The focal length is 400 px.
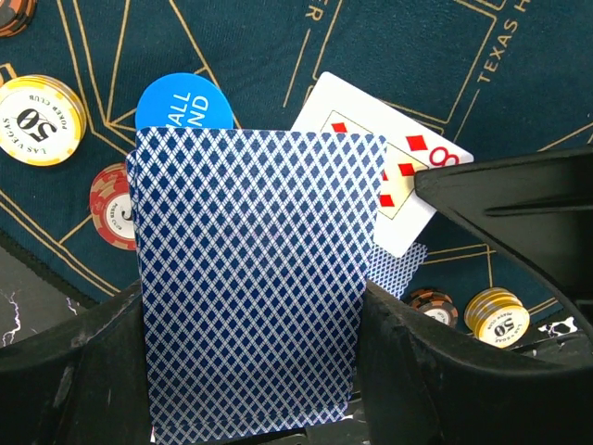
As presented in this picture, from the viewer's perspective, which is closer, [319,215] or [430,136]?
[319,215]

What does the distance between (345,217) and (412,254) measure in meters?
0.181

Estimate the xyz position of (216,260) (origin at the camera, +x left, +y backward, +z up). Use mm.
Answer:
(21, -105, -10)

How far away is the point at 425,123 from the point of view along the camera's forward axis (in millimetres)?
241

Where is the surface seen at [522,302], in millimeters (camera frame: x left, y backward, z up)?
(-174, -321, -62)

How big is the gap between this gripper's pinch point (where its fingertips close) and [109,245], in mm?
124

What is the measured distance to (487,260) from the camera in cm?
29.6

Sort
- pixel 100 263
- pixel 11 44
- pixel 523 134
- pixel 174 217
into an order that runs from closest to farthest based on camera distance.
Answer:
pixel 174 217
pixel 11 44
pixel 100 263
pixel 523 134

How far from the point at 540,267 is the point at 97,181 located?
0.215 metres

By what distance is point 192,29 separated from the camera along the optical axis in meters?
0.191

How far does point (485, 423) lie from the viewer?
0.056m

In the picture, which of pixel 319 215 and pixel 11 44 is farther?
pixel 11 44

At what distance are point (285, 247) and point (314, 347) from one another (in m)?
0.034

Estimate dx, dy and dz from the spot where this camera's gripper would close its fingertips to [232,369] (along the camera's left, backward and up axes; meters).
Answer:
(0.005, 0.033, -0.024)

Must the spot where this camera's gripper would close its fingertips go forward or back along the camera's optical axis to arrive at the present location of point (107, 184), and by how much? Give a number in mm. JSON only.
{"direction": "forward", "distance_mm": 51}

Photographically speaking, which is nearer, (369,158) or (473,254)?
(369,158)

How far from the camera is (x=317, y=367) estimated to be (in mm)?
123

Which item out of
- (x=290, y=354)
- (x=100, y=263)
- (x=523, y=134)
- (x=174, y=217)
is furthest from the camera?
(x=523, y=134)

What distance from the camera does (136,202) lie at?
0.314 feet

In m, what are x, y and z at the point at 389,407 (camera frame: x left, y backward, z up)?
(-0.022, -0.095, -0.043)

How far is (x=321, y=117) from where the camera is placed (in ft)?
0.732

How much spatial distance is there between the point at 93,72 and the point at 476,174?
0.188m

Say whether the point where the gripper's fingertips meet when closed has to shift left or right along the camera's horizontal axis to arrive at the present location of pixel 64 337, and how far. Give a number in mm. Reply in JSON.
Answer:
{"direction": "left", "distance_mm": 35}

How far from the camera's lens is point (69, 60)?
18.4 centimetres

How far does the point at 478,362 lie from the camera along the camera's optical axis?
7.0 cm

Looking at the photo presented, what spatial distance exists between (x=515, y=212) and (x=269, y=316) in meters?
0.126
